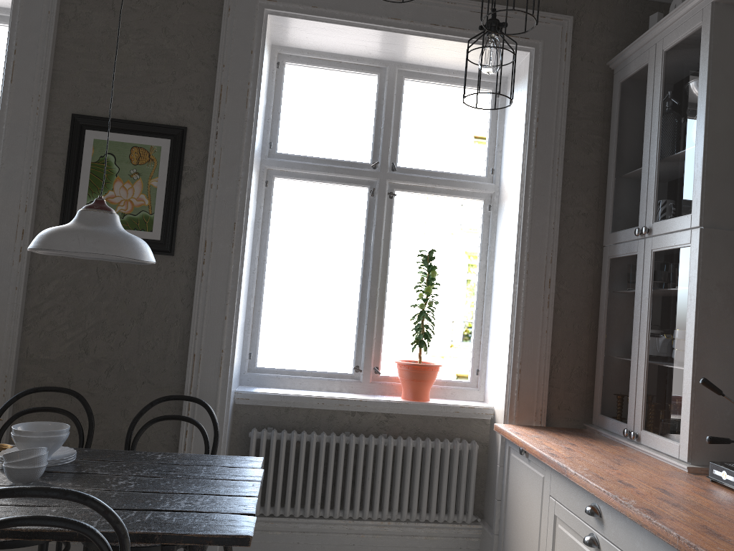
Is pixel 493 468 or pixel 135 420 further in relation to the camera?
pixel 493 468

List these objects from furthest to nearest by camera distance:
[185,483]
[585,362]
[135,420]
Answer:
1. [585,362]
2. [135,420]
3. [185,483]

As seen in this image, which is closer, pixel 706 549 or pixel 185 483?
pixel 706 549

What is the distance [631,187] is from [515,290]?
29.3 inches

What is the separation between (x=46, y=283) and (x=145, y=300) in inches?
17.5

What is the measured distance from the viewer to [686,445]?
2.42m

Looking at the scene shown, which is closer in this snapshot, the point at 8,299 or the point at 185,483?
the point at 185,483

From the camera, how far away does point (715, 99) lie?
2491 mm

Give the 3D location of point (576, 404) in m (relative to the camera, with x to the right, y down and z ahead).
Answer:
(0.93, 0.66, 3.25)

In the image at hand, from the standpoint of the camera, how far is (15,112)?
291 centimetres

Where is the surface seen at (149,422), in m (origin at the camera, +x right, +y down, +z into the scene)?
(-1.06, 0.63, 2.74)

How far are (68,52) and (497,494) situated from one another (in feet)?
9.62

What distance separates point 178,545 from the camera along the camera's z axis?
1722mm

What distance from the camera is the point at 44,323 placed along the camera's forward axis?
114 inches

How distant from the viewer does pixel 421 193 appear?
142 inches

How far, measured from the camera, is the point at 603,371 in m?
3.15

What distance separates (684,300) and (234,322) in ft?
6.51

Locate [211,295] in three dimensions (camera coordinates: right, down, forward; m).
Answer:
(-0.86, 0.09, 2.99)

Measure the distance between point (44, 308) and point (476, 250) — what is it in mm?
5097

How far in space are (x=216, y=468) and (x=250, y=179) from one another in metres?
1.38

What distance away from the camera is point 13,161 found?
9.50 feet

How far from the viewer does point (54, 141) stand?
2.95m

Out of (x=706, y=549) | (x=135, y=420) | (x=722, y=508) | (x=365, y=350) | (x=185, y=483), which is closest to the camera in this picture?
(x=706, y=549)
